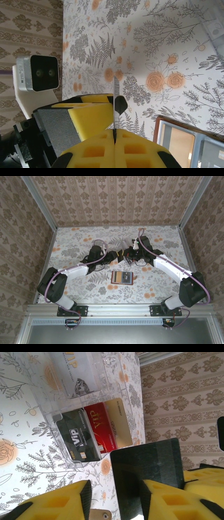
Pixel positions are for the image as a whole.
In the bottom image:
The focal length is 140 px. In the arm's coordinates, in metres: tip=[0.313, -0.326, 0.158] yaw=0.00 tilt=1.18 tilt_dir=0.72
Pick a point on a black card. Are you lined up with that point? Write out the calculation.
Black card: at (77, 437)
Spot straight below the gripper: (115, 486)
Offset right in the picture ~ 0.071 m, ignoring height (the point only appears left of the landing spot because of the viewpoint)
Offset up in the picture ~ 0.056 m
Picture right, in the arm's axes = (cos(yaw), sin(yaw)) = (cos(0.00), sin(0.00)) = (1.000, 0.000)
Picture up, in the arm's axes = (-sin(yaw), cos(yaw)) = (0.000, 1.000)
Move = offset right * picture right + offset up * picture up = 0.071 * (1.000, 0.000) + 0.056 * (0.000, 1.000) = (0.071, 0.056) m
Target = tip + move = (0.313, -0.326) + (0.071, 0.056) = (0.384, -0.270) m
Distance to move = sqrt(0.071**2 + 0.056**2) = 0.090 m
Lined up (within 0.02 m)? 0.090 >= 0.02, so no
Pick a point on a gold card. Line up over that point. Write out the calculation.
Gold card: at (119, 422)
Spot straight below the gripper: (115, 486)
Offset right in the picture ~ 0.111 m
Offset up in the picture ~ 0.084 m
Picture right, in the arm's axes = (cos(yaw), sin(yaw)) = (cos(0.00), sin(0.00)) = (1.000, 0.000)
Picture up, in the arm's axes = (-sin(yaw), cos(yaw)) = (0.000, 1.000)
Move = offset right * picture right + offset up * picture up = 0.111 * (1.000, 0.000) + 0.084 * (0.000, 1.000) = (0.111, 0.084) m
Target = tip + move = (0.313, -0.326) + (0.111, 0.084) = (0.424, -0.242) m
Distance to move = sqrt(0.111**2 + 0.084**2) = 0.139 m
Lined up to begin with (within 0.02 m)? 0.139 >= 0.02, so no
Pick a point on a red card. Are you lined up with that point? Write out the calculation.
Red card: at (101, 429)
Spot straight below the gripper: (115, 486)
Offset right in the picture ~ 0.093 m, ignoring height (the point only appears left of the landing spot because of the viewpoint)
Offset up in the picture ~ 0.071 m
Picture right, in the arm's axes = (cos(yaw), sin(yaw)) = (cos(0.00), sin(0.00)) = (1.000, 0.000)
Picture up, in the arm's axes = (-sin(yaw), cos(yaw)) = (0.000, 1.000)
Move = offset right * picture right + offset up * picture up = 0.093 * (1.000, 0.000) + 0.071 * (0.000, 1.000) = (0.093, 0.071) m
Target = tip + move = (0.313, -0.326) + (0.093, 0.071) = (0.406, -0.255) m
Distance to move = sqrt(0.093**2 + 0.071**2) = 0.117 m
Lined up (within 0.02 m)? 0.117 >= 0.02, so no
